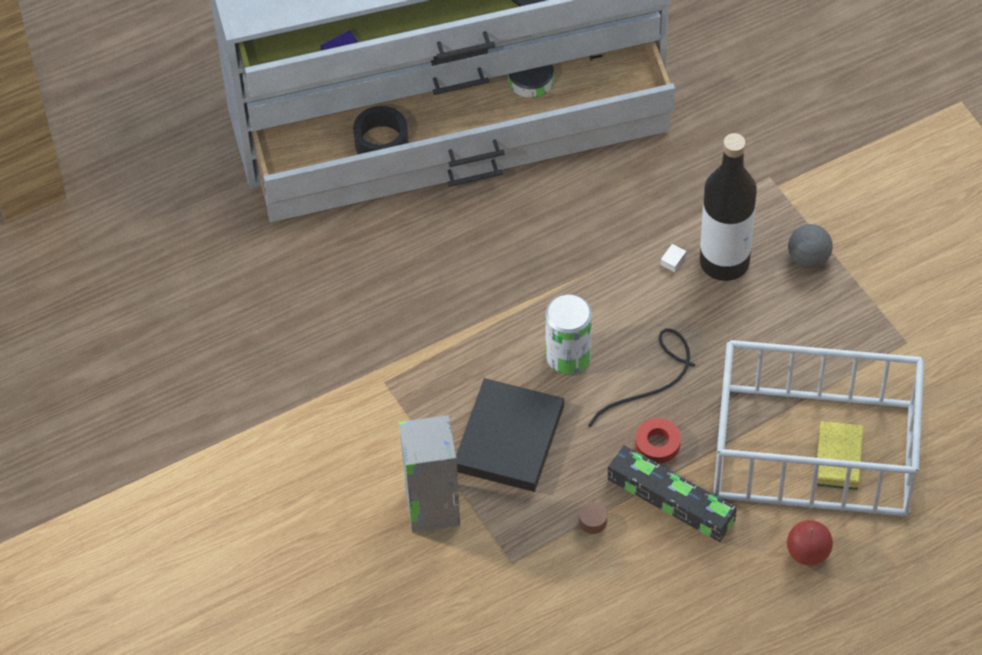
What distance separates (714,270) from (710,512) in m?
0.422

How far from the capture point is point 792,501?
13.771ft

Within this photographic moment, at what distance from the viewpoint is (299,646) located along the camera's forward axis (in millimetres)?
4104

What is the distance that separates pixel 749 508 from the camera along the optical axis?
4208 millimetres

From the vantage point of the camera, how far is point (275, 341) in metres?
5.316

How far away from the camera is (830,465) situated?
161.17 inches

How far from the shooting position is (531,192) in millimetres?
5480

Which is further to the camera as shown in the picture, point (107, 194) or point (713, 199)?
point (107, 194)

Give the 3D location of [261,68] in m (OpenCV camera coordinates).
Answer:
(-0.396, -0.448, 5.106)

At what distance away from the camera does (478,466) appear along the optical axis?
422.3 cm

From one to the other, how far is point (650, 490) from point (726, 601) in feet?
0.627

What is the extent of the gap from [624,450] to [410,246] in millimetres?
1293

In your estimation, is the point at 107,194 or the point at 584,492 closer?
the point at 584,492

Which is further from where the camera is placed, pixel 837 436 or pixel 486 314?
pixel 486 314

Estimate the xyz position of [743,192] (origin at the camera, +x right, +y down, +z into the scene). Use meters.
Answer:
(0.364, -0.195, 4.247)

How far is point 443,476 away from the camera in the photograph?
4.076 m

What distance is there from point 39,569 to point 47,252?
4.438 feet
